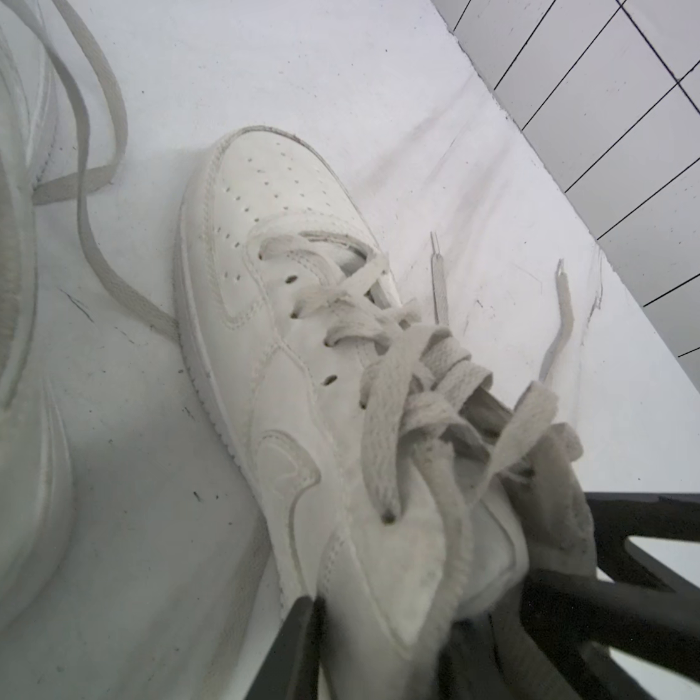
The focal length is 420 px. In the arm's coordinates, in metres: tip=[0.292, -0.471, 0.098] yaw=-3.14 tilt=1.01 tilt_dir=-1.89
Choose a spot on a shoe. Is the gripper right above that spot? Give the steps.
Shoe: pixel (371, 439)
Where the gripper would land: (367, 615)
Offset right in the image ~ -0.011 m
Offset up in the image ~ 0.030 m
Image right, in the arm's axes = (cos(yaw), sin(yaw)) = (cos(-3.14), sin(-3.14)) = (-1.000, -0.002)
Image up, in the arm's axes = (-sin(yaw), cos(yaw)) = (0.002, -1.000)
Move = offset right * image right + offset up * image up = -0.011 * (-1.000, -0.002) + 0.030 * (0.002, -1.000) = (0.011, -0.030) m
Target = tip + move = (0.292, -0.471) + (0.011, -0.030) = (0.303, -0.501) m
Distance to move = sqrt(0.011**2 + (-0.030)**2) = 0.032 m
Lined up (within 0.02 m)? 0.032 >= 0.02, so no
